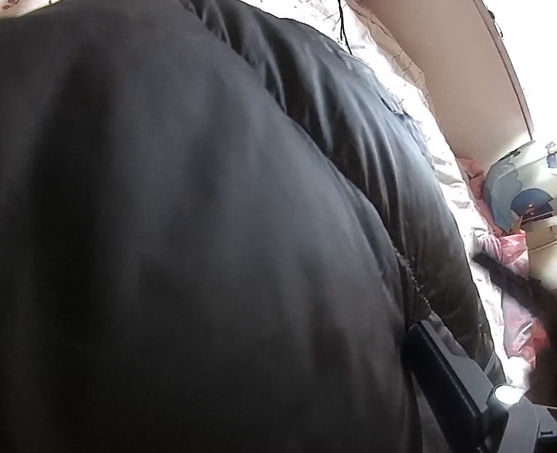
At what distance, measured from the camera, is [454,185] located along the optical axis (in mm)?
951

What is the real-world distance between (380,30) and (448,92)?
16.38 inches

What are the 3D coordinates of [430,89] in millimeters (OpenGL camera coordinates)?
(578, 533, -1121)

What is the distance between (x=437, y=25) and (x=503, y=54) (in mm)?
287

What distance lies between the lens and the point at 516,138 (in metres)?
1.165

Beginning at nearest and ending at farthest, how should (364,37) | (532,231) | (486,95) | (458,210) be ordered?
(364,37) < (458,210) < (486,95) < (532,231)

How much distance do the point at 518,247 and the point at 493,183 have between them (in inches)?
12.69

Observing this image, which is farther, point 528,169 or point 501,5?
point 528,169

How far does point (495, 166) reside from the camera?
1237 millimetres

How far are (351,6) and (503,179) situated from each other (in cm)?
94.5

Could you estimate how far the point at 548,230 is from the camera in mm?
1421

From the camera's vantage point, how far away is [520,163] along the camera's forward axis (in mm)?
1139

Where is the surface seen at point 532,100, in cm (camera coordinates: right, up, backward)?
(105.0, 54.0, -103.4)

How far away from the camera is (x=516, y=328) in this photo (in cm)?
87.7

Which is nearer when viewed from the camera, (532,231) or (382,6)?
(382,6)

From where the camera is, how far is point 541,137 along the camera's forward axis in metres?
1.099

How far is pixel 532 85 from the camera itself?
99.4 centimetres

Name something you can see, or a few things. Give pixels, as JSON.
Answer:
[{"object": "black padded garment", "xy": [156, 255]}]
